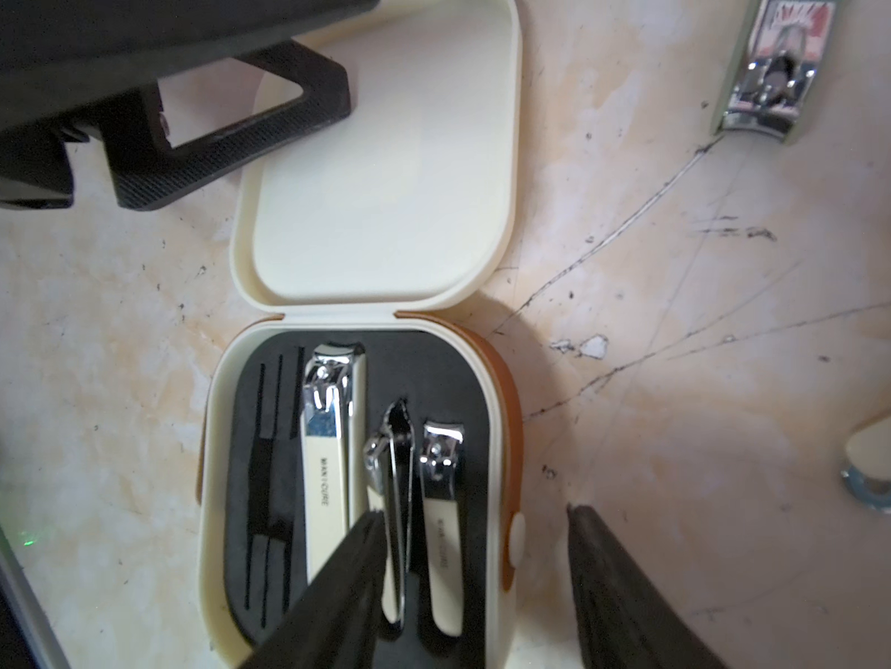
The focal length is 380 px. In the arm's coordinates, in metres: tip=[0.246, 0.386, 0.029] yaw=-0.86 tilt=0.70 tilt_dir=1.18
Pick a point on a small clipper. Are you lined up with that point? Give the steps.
Small clipper: pixel (444, 521)
Going straight down, the gripper lands at: (473, 541)
Gap right in the image ≈ -0.007 m
Gap up in the image ≈ 0.004 m
Image right, in the arm's axes = (cos(yaw), sin(yaw)) = (cos(-0.86), sin(-0.86)) = (0.652, -0.758)
Image up, in the arm's axes = (-sin(yaw), cos(yaw)) = (0.758, 0.652)
Move = gap right × image right + gap up × image up = -0.007 × (0.652, -0.758) + 0.004 × (0.758, 0.652) = (-0.002, 0.008) m
Target = tip + move = (0.246, 0.386) + (-0.002, 0.008) = (0.244, 0.394) m
Distance to move = √((-0.002)² + 0.008²) = 0.008 m
Lined up (within 0.02 m)? 0.008 < 0.02, so yes
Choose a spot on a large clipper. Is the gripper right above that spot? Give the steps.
Large clipper: pixel (328, 463)
Going straight down, the gripper lands at: (473, 541)
Gap right in the image ≈ -0.042 m
Gap up in the image ≈ 0.015 m
Image right, in the arm's axes = (cos(yaw), sin(yaw)) = (cos(-0.86), sin(-0.86)) = (0.652, -0.758)
Image up, in the arm's axes = (-sin(yaw), cos(yaw)) = (0.758, 0.652)
Move = gap right × image right + gap up × image up = -0.042 × (0.652, -0.758) + 0.015 × (0.758, 0.652) = (-0.016, 0.042) m
Target = tip + move = (0.246, 0.386) + (-0.016, 0.042) = (0.230, 0.428) m
Distance to move = √((-0.016)² + 0.042²) = 0.045 m
Lined up (within 0.02 m)? 0.045 ≥ 0.02, so no
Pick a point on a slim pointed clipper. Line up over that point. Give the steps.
Slim pointed clipper: pixel (396, 493)
Going straight down, the gripper lands at: (473, 541)
Gap right in the image ≈ -0.022 m
Gap up in the image ≈ 0.008 m
Image right, in the arm's axes = (cos(yaw), sin(yaw)) = (cos(-0.86), sin(-0.86)) = (0.652, -0.758)
Image up, in the arm's axes = (-sin(yaw), cos(yaw)) = (0.758, 0.652)
Move = gap right × image right + gap up × image up = -0.022 × (0.652, -0.758) + 0.008 × (0.758, 0.652) = (-0.008, 0.022) m
Target = tip + move = (0.246, 0.386) + (-0.008, 0.022) = (0.238, 0.408) m
Distance to move = √((-0.008)² + 0.022²) = 0.023 m
Already lined up (within 0.02 m)? 0.023 ≥ 0.02, so no
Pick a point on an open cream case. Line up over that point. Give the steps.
Open cream case: pixel (218, 440)
Going straight down, the gripper lands at: (473, 541)
Gap right in the image ≈ -0.092 m
Gap up in the image ≈ 0.019 m
Image right, in the arm's axes = (cos(yaw), sin(yaw)) = (cos(-0.86), sin(-0.86)) = (0.652, -0.758)
Image up, in the arm's axes = (-sin(yaw), cos(yaw)) = (0.758, 0.652)
Move = gap right × image right + gap up × image up = -0.092 × (0.652, -0.758) + 0.019 × (0.758, 0.652) = (-0.046, 0.082) m
Target = tip + move = (0.246, 0.386) + (-0.046, 0.082) = (0.200, 0.468) m
Distance to move = √((-0.046)² + 0.082²) = 0.094 m
Already lined up (within 0.02 m)? 0.094 ≥ 0.02, so no
